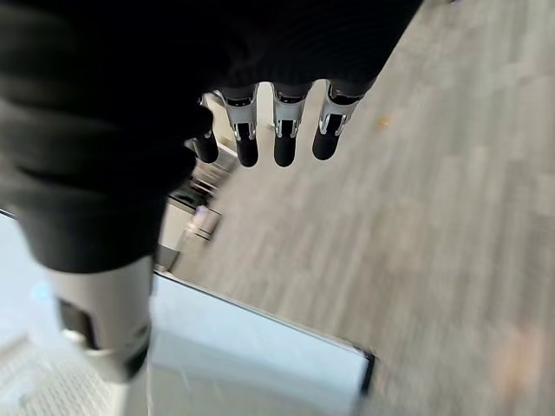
From where the camera is, is the spot at (349, 83) the more distant one compared to the spot at (515, 230)? Return a boolean.
False

how far the spot at (388, 44) from the spot at (349, 83)
Use centimetres.
About 1.7 centimeters.

I'd like the distance from the camera to the spot at (370, 298). Use centimetres.
About 112.2 centimeters.

